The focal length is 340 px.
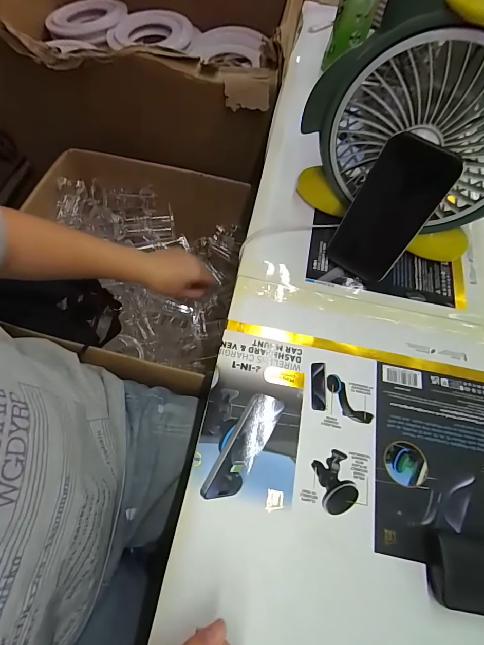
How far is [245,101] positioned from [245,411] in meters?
0.536

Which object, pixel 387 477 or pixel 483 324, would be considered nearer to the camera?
pixel 387 477

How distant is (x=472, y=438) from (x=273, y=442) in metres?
0.204

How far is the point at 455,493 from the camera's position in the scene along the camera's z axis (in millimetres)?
330

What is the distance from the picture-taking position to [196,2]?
2.884 feet

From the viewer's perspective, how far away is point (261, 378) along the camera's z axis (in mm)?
365

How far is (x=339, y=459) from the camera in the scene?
13.18 inches

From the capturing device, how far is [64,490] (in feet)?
0.786

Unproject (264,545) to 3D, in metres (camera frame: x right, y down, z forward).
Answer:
(0.019, 0.197, 0.297)

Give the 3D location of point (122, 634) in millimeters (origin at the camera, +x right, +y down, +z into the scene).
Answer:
(-139, 362, 379)

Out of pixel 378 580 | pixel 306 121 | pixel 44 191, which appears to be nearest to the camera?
pixel 378 580

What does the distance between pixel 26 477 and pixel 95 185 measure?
666 millimetres

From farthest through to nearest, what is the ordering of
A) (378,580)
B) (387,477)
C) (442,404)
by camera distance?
(442,404), (387,477), (378,580)

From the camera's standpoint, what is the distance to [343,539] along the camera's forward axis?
305mm

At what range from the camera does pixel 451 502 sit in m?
0.326

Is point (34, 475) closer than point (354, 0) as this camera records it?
Yes

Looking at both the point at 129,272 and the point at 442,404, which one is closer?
the point at 442,404

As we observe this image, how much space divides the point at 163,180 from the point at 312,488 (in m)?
0.637

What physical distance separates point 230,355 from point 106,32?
89.7 cm

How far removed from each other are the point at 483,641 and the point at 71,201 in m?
0.865

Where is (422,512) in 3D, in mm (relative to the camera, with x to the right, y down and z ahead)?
(167, 177, 321)

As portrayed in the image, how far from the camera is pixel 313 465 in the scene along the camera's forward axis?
0.330 meters

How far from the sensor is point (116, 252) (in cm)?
46.5
